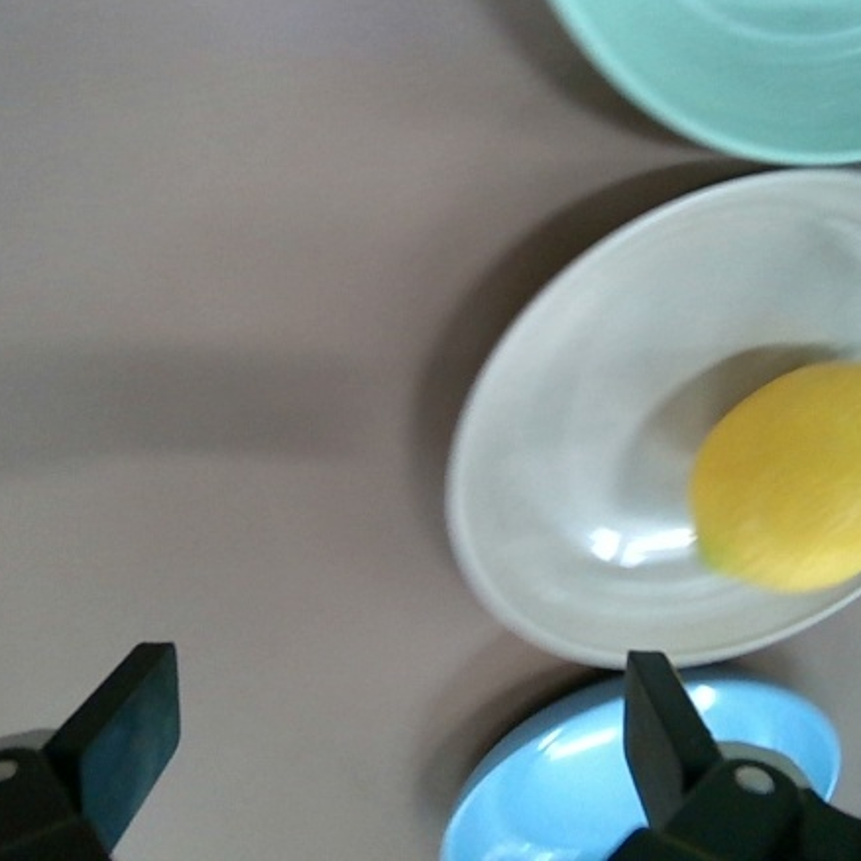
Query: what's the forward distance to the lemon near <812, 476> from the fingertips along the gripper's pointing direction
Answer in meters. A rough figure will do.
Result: ~0.08 m
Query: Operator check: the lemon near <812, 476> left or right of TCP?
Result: right
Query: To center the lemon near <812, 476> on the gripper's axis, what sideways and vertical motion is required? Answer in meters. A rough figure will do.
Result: 0.13 m to the right; 0.03 m up
